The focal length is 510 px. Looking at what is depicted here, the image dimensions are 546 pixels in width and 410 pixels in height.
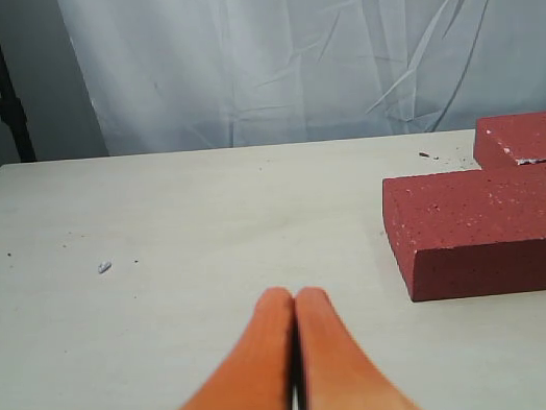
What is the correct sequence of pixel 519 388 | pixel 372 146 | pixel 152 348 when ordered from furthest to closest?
pixel 372 146, pixel 152 348, pixel 519 388

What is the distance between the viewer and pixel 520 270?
0.385 m

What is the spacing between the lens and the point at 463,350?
35.0 centimetres

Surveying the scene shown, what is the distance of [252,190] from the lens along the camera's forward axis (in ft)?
1.910

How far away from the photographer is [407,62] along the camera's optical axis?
670 millimetres

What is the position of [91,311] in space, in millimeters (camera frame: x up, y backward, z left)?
(-86, -428, 148)

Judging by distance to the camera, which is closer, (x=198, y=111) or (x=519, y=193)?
(x=519, y=193)

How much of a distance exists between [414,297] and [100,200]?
0.375 metres

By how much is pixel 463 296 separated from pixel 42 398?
0.309 m

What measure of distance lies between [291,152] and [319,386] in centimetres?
59.0

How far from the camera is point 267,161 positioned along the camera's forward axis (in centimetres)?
64.4

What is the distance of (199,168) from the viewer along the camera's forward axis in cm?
64.6

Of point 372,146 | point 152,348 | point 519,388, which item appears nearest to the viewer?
point 519,388

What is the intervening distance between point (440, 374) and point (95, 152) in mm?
606

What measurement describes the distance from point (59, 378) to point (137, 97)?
1.439ft

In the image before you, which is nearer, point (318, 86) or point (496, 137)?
point (496, 137)

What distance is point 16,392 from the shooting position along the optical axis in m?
0.362

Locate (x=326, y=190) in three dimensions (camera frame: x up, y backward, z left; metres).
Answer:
(0.016, -0.564, -0.059)

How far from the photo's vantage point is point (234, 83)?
0.694m

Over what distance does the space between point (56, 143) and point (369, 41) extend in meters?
0.474

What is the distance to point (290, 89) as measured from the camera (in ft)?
2.276

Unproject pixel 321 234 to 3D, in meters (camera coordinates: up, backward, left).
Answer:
(-0.028, -0.490, -0.046)
